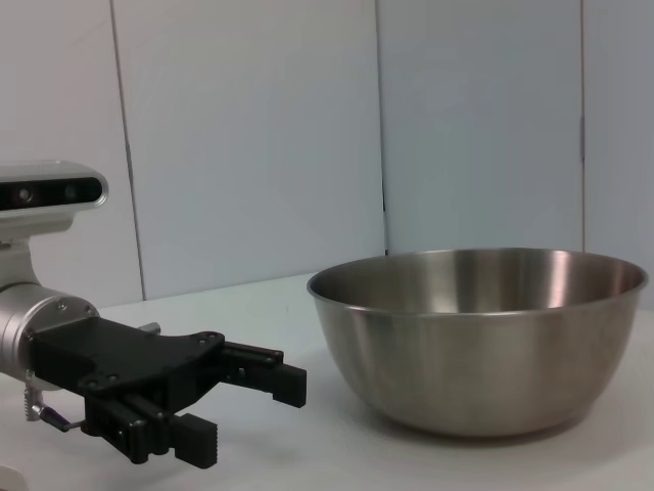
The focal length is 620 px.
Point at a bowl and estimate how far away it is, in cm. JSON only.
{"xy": [478, 338], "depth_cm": 32.9}
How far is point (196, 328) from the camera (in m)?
0.675
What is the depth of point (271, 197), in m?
0.893
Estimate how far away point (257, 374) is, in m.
0.351
